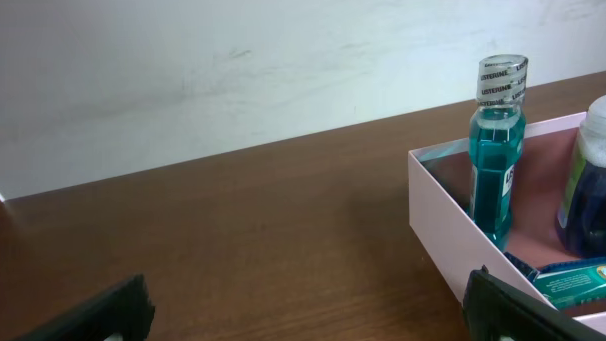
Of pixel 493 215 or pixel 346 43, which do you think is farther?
pixel 346 43

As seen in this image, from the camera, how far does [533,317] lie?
6.6 centimetres

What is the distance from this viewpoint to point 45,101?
0.569 meters

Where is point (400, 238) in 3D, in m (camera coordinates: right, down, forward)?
(0.104, 0.073, 0.343)

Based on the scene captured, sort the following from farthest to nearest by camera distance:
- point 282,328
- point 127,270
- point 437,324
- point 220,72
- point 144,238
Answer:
point 220,72 > point 144,238 > point 127,270 > point 282,328 > point 437,324

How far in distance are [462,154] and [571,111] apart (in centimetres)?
35.8

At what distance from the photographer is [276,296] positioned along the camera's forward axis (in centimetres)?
30.9

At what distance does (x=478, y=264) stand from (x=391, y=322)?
0.296ft

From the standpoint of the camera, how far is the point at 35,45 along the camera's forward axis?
0.529 m

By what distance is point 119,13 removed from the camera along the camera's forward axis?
520 mm

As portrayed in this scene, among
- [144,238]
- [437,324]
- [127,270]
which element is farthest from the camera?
[144,238]

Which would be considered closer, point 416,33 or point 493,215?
point 493,215

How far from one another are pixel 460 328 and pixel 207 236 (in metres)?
0.297

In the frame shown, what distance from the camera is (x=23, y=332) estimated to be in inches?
13.06

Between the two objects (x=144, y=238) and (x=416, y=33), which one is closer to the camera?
(x=144, y=238)

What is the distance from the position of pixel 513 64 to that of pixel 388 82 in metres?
0.399

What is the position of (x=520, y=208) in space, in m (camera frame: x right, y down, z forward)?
(0.237, 0.041, 0.345)

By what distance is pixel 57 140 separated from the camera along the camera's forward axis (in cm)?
60.2

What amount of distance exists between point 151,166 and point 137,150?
1.55 inches

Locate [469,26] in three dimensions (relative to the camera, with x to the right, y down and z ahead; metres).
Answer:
(0.299, -0.258, 0.575)

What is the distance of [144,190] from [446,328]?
19.78 inches

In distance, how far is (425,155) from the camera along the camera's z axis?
0.314 meters

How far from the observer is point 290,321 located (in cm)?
28.3
